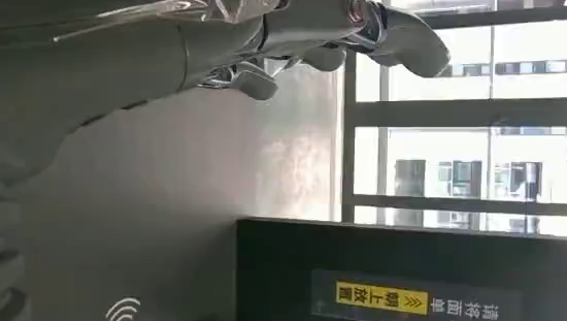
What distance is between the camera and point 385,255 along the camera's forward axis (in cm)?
42.6

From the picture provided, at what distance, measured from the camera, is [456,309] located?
38.9cm

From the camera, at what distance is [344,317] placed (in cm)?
43.9

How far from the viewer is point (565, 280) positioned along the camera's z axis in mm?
350

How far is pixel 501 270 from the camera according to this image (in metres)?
0.37

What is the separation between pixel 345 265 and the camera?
444 mm

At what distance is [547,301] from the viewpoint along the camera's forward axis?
35.4 centimetres

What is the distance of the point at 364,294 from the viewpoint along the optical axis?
432 millimetres

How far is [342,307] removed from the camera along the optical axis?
441 millimetres
